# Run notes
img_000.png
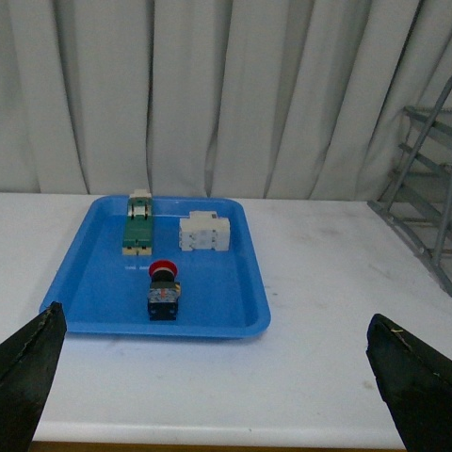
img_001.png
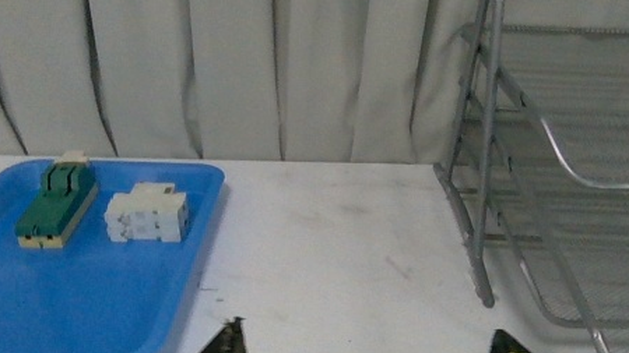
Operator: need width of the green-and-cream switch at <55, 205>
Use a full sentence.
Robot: The span of the green-and-cream switch at <55, 205> from edge to edge is 0.053 metres.
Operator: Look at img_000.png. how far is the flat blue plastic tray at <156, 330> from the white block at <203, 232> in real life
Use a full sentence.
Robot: The vector from the white block at <203, 232> to the flat blue plastic tray at <156, 330> has a length of 0.213 metres.
